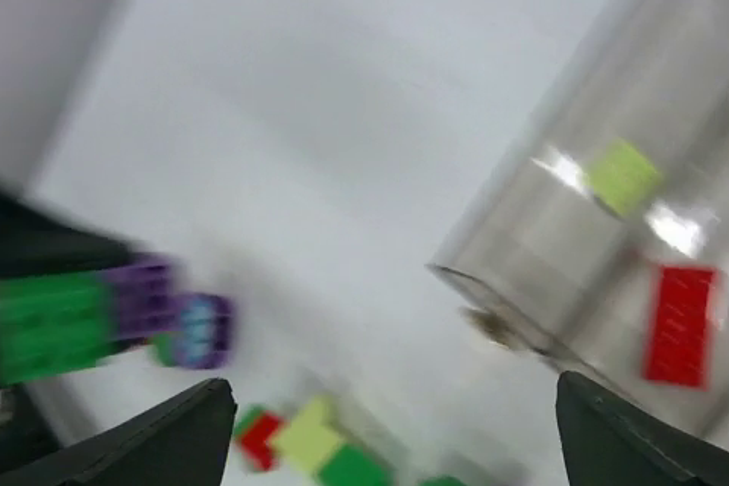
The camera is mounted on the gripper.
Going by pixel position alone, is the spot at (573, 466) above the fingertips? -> no
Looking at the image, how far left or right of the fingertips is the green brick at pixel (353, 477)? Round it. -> 3 cm left
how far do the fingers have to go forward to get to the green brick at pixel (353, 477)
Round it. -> 9 cm
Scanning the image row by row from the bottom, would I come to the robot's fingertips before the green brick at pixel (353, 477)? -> no
